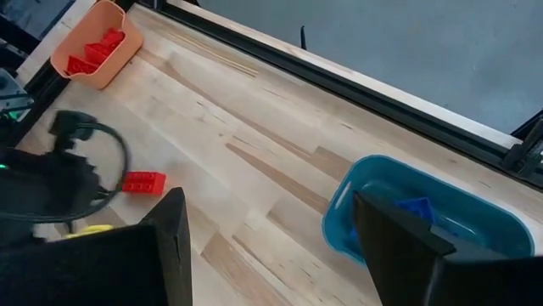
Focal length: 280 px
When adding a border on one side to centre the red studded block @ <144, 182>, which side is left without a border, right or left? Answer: right
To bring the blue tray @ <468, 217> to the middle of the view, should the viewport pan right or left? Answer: right
